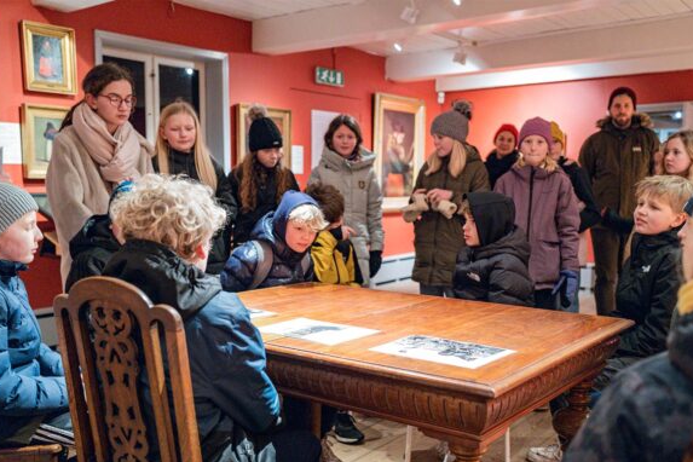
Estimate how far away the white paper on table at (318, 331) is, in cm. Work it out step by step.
Opposite edges: (260, 327), (378, 331)
Actual span ≈ 37.9 cm
Span in the image = √((378 − 260)² + (331 − 327)²) = 118 px
Focal length ≈ 640 px
Depth = focal length × actual span ÷ span in the image = 640 × 37.9 ÷ 118 = 205.6 cm
